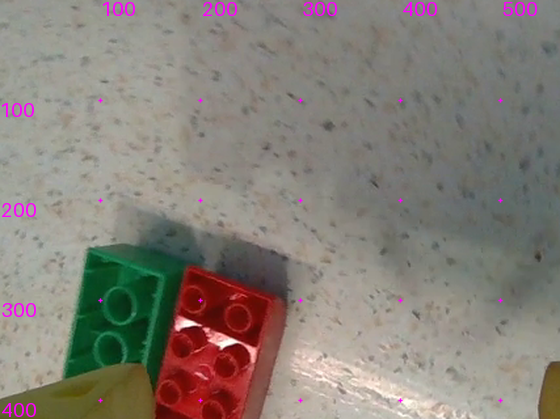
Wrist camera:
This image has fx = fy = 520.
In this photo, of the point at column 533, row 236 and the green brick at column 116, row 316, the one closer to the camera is the point at column 533, row 236.
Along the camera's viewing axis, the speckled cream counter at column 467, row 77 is 150 millimetres out.
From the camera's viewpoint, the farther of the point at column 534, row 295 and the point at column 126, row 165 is the point at column 126, row 165.
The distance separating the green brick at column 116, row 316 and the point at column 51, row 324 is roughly 55 millimetres.
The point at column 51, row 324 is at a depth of 217 millimetres.
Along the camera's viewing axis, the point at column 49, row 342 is 218 millimetres out.
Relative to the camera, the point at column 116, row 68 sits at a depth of 202 millimetres.
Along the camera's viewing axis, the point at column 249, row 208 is 180 millimetres out.
